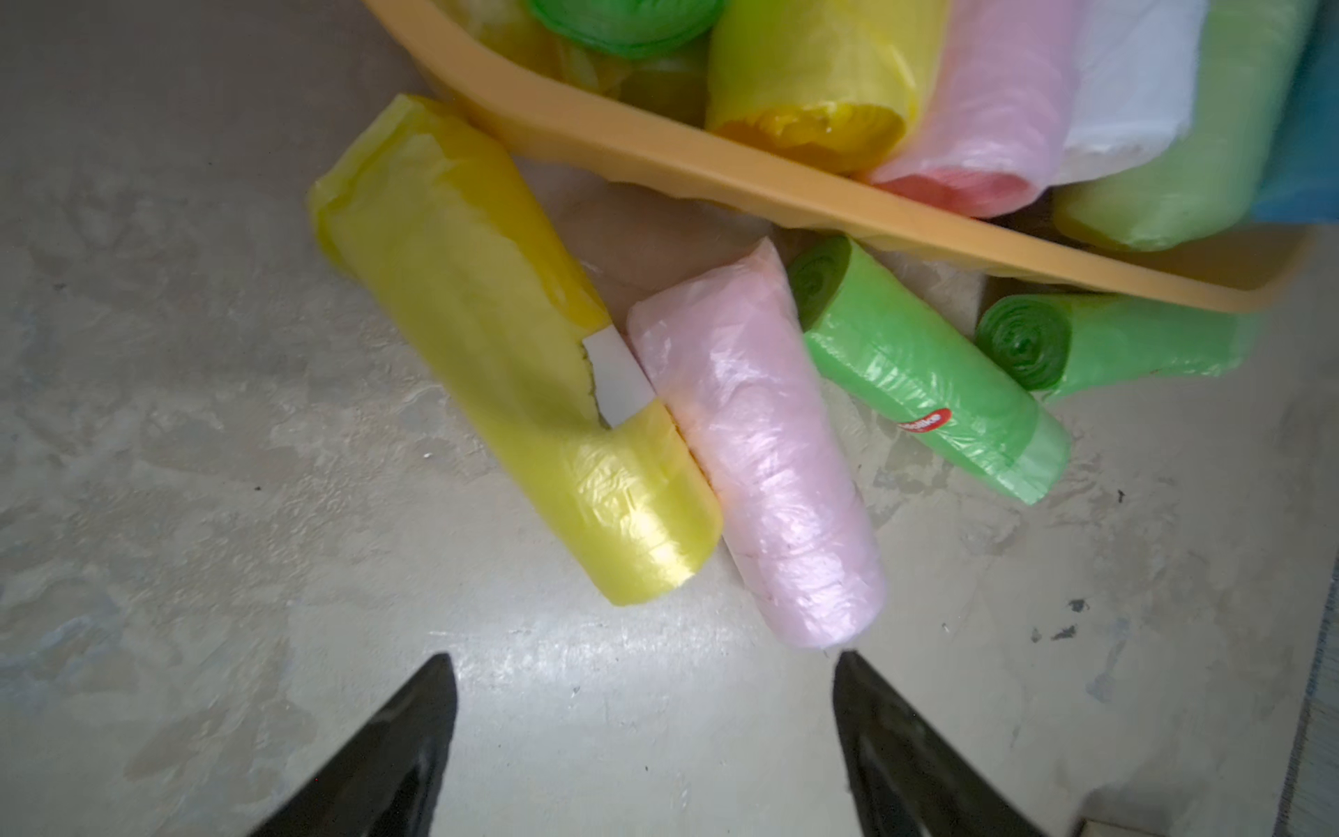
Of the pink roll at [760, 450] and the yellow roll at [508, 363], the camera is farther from the pink roll.
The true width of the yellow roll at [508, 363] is 46 millimeters.
